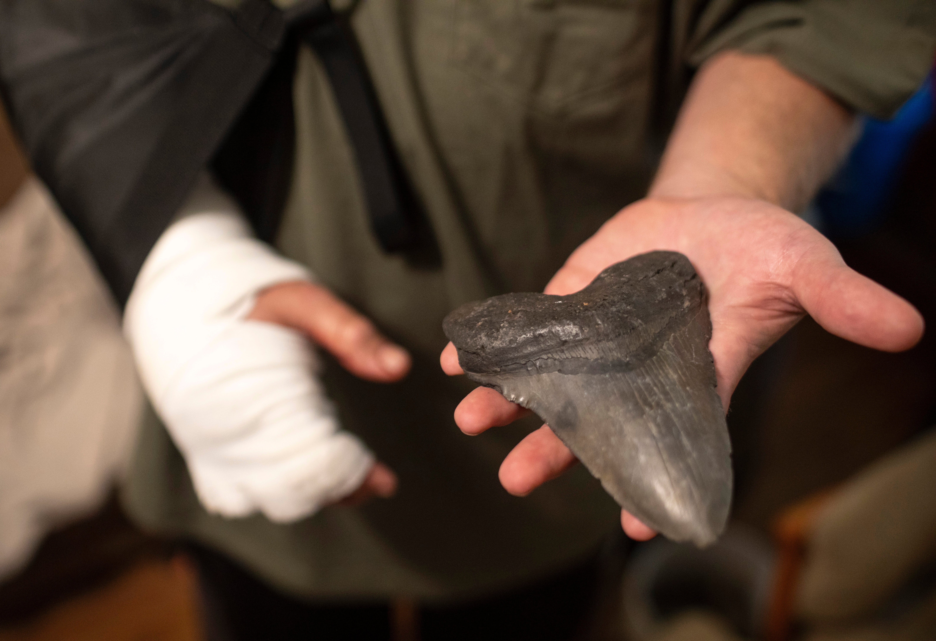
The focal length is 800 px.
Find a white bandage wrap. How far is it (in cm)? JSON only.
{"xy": [236, 370], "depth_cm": 36.5}
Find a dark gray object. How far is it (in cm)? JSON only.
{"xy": [617, 384], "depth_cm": 32.3}
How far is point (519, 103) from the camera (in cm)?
39.7
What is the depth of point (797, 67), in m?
0.393
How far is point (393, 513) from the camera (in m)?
0.489
